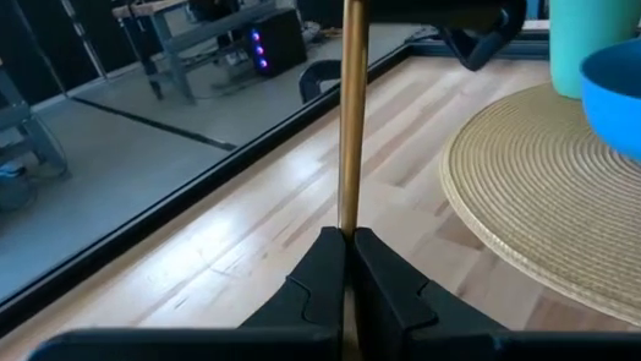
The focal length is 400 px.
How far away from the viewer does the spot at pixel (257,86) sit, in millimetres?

3640 mm

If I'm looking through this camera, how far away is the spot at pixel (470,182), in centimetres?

37.6 cm

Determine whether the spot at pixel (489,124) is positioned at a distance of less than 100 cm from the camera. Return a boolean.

true

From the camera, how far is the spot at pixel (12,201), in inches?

93.8 in

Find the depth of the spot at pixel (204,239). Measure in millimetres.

394 mm

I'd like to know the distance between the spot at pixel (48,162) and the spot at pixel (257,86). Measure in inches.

69.8 in

